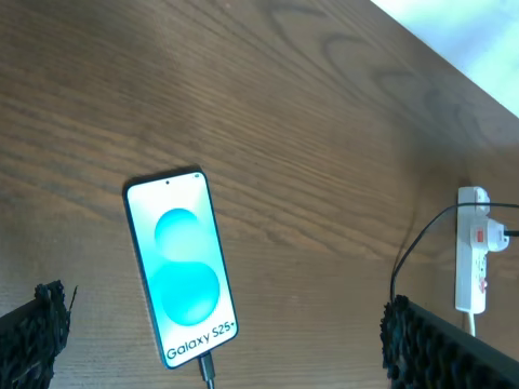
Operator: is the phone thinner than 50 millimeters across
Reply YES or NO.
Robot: NO.
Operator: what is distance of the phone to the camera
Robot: I'd estimate 293 millimeters.
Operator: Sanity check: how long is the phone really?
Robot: My estimate is 159 millimeters.
